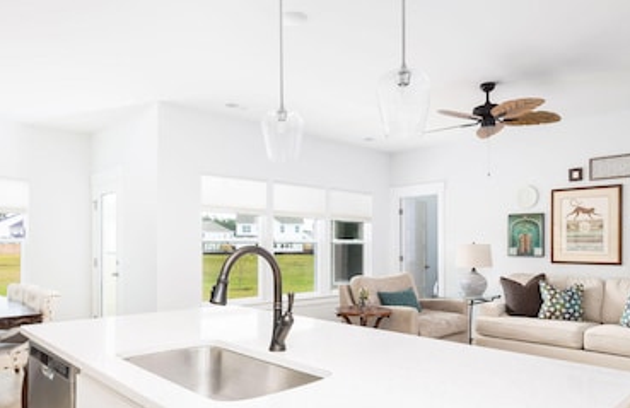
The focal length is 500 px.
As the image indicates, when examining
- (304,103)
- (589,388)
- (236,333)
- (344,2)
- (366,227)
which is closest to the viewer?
(589,388)

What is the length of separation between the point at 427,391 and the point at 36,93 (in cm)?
458

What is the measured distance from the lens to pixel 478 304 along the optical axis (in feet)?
20.0

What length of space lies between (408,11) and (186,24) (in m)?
1.37

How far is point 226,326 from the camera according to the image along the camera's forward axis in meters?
2.14

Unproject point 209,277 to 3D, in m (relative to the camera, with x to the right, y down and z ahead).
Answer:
(-1.21, 0.86, 5.64)

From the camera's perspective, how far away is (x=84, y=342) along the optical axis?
70.9 inches

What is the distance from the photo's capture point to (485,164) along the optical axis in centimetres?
627

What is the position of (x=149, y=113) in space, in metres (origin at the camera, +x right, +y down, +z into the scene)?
(-1.63, -0.87, 5.06)

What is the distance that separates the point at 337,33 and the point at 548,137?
11.4 feet

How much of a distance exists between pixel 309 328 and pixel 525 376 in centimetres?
96

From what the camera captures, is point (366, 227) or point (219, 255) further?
point (366, 227)

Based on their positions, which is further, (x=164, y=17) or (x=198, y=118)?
(x=198, y=118)

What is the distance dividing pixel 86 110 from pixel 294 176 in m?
2.35

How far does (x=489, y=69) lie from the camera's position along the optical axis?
3.97 metres

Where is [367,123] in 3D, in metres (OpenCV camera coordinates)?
(0.60, -0.88, 5.74)

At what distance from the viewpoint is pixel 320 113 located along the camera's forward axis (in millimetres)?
5316

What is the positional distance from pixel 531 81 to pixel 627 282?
228 centimetres

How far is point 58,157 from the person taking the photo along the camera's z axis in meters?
5.96

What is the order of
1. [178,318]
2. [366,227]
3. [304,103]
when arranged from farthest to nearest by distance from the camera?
[366,227] → [304,103] → [178,318]

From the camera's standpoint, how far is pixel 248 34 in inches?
134

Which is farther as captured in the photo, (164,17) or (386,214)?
(386,214)

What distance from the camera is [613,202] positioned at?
5141 millimetres
